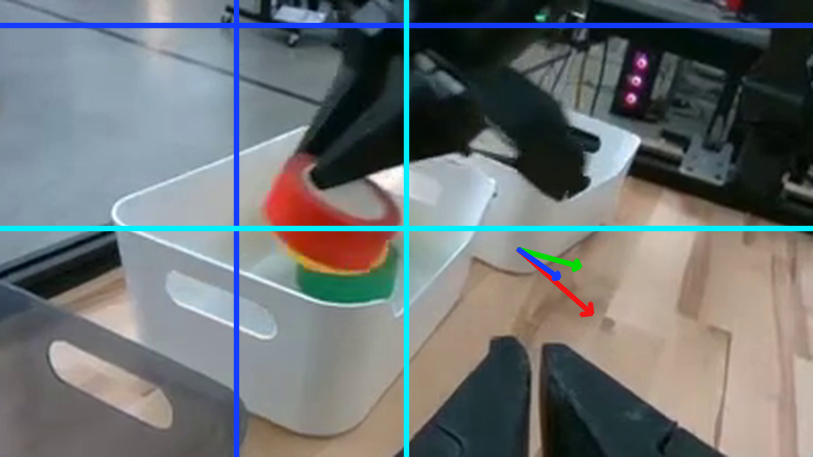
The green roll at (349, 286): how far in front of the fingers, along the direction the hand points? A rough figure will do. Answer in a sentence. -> It's 27 centimeters.
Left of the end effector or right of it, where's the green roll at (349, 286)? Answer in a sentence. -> It's left for the green roll at (349, 286).
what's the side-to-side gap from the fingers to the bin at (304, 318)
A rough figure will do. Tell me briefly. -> 8 centimeters left to line up with the bin at (304, 318).
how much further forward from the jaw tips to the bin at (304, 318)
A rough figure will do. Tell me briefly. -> Around 16 centimeters forward.
